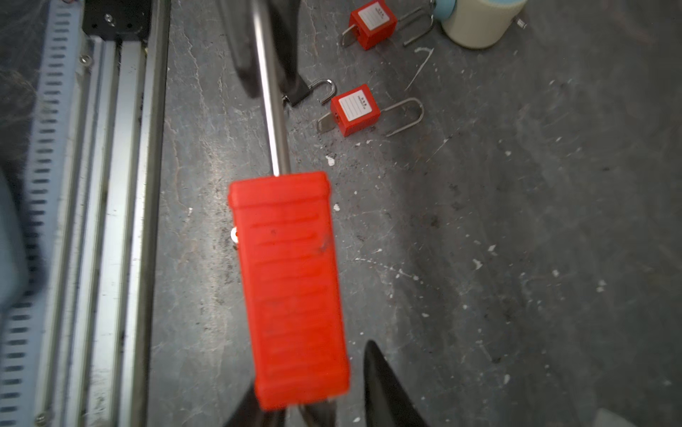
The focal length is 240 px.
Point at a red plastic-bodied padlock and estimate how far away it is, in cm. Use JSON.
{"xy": [280, 206], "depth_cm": 4.8}
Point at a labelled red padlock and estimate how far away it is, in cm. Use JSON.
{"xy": [356, 111], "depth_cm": 26.9}
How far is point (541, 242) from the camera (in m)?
0.275
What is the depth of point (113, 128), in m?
0.281
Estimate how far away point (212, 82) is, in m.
0.290
